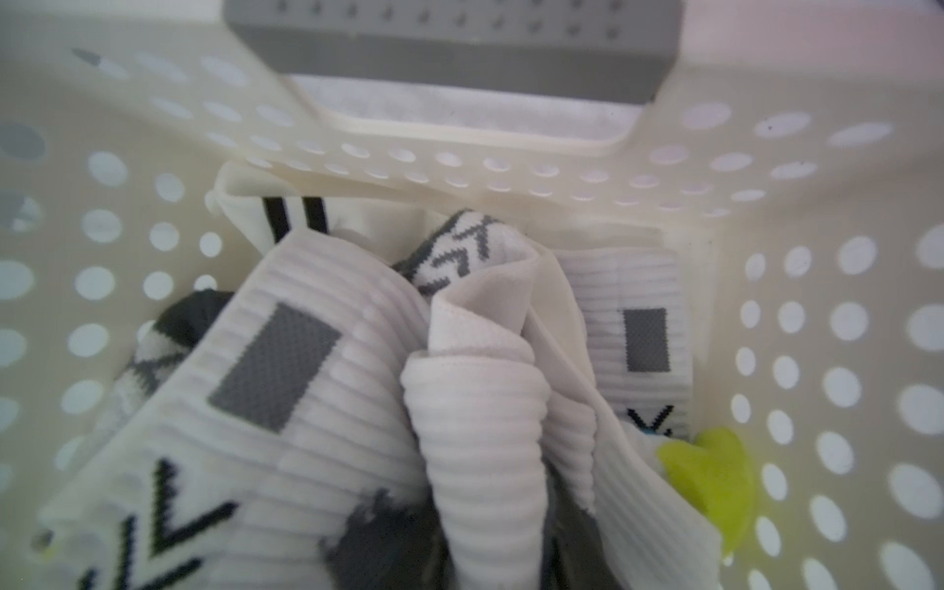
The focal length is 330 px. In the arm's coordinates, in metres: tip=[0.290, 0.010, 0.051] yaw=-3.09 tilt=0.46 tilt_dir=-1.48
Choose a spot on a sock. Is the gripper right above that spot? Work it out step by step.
Sock: at (624, 281)
Going straight down, the gripper lands at: (488, 483)
Gap right in the image: about 0.045 m
Gap up in the image: about 0.055 m
Image right, in the arm's axes = (cos(yaw), sin(yaw)) = (cos(-3.09), sin(-3.09)) = (-0.999, -0.052)
Image up, in the arm's axes = (-sin(yaw), cos(yaw)) = (0.052, -0.999)
Move = gap right * image right + gap up * image up = 0.045 * (-0.999, -0.052) + 0.055 * (0.052, -0.999) = (-0.042, -0.057) m
Goal = tip + move = (0.290, 0.010) + (-0.042, -0.057) = (0.248, -0.047) m
Distance to move = sqrt((-0.042)^2 + (-0.057)^2) = 0.071 m
Lined up (within 0.02 m)? 0.071 >= 0.02, so no
